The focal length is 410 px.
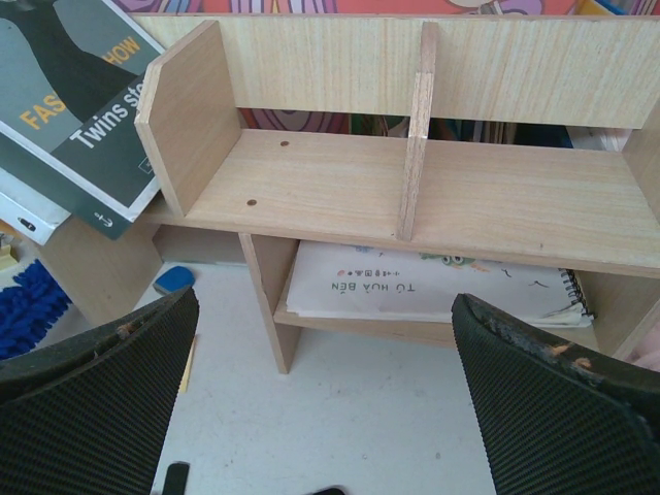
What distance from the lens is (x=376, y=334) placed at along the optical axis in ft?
1.32

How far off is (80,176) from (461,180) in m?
0.30

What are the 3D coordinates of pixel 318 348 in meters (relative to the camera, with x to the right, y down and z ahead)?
(-0.014, 0.124, 0.528)

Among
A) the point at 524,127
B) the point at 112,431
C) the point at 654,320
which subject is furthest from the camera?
the point at 524,127

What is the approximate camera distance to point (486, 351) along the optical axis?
0.393 ft

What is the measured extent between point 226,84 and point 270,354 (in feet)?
1.06

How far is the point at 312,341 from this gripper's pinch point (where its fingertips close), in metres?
0.40

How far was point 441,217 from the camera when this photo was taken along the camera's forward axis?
12.60 inches

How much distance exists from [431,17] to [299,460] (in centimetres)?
43.8

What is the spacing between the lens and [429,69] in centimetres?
25.1

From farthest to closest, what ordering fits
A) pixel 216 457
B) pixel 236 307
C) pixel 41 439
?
pixel 236 307 > pixel 216 457 > pixel 41 439

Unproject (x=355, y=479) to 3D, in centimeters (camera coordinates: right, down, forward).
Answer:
(2.7, 23.4, 41.8)

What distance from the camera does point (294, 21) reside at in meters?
0.34

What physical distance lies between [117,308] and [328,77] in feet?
1.38

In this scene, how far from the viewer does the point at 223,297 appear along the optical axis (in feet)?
1.96

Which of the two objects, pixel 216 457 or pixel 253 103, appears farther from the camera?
pixel 216 457

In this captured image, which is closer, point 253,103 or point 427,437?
point 253,103

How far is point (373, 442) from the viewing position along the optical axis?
0.44m

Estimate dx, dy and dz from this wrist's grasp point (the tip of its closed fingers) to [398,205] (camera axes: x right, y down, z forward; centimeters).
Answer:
(5.8, -5.5, 18.4)

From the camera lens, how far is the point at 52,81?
0.29m

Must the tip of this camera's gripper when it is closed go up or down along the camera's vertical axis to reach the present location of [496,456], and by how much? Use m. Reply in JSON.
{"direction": "down", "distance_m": 0.039}

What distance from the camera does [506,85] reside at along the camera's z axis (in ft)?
1.11

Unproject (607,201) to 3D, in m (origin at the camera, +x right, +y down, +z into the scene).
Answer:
(0.222, -0.040, 0.322)

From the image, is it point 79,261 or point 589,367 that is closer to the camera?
point 589,367

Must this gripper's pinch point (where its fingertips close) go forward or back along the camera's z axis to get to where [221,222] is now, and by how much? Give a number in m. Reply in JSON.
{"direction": "forward", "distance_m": 0.184}

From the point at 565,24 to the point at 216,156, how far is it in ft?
0.99

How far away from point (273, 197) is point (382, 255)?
0.15 m
